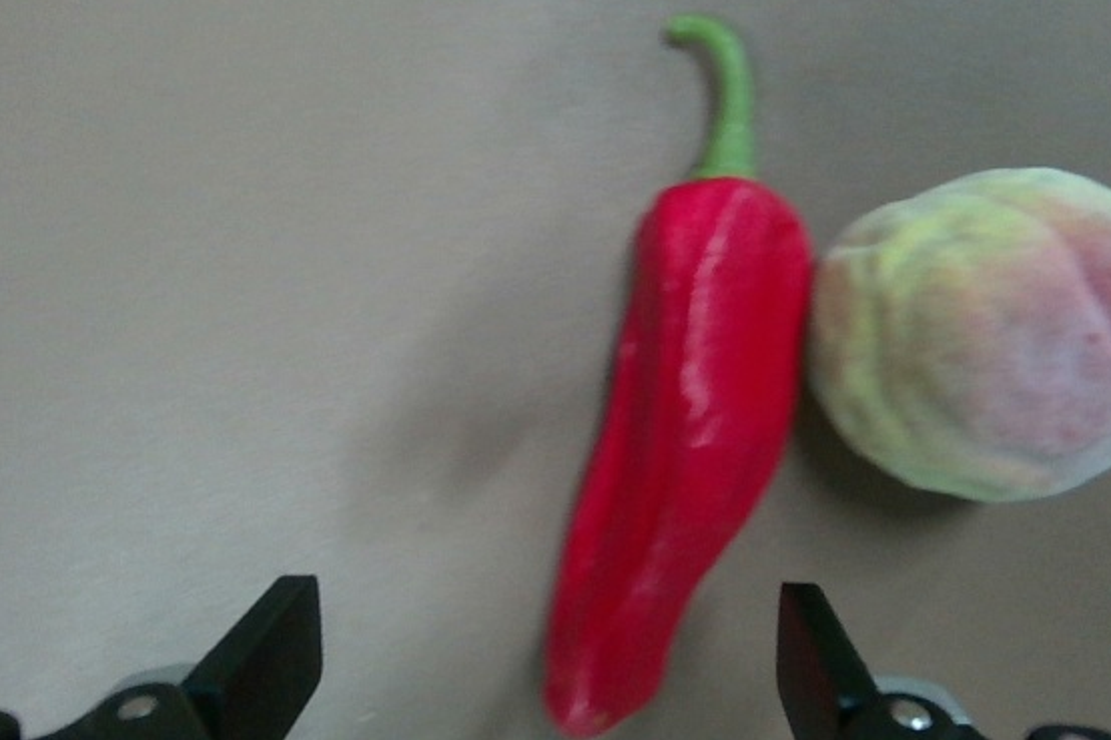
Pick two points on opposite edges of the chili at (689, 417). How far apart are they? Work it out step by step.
True size ≈ 15.3 cm
Opposite edges: (630, 714), (752, 104)
Apparent size = √((752 - 630)² + (714 - 104)²) = 622 px
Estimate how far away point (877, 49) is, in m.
0.21
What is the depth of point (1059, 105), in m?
0.21
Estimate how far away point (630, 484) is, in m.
0.17
